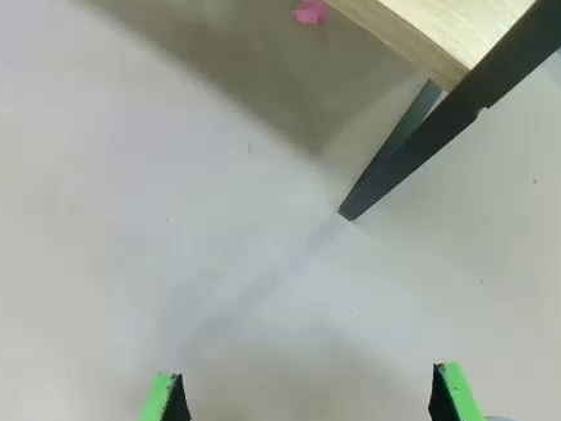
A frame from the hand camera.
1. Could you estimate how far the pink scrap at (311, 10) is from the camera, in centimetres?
Looks like 30.2 centimeters.
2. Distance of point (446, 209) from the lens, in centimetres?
28.1 centimeters.
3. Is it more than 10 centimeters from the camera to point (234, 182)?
yes
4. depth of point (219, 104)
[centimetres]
The depth is 28.0 centimeters.
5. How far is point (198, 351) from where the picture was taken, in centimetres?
Looks like 24.5 centimeters.
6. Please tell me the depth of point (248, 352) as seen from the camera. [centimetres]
I'd say 24.8 centimeters.
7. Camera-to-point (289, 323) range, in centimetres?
Approximately 25.4 centimeters.
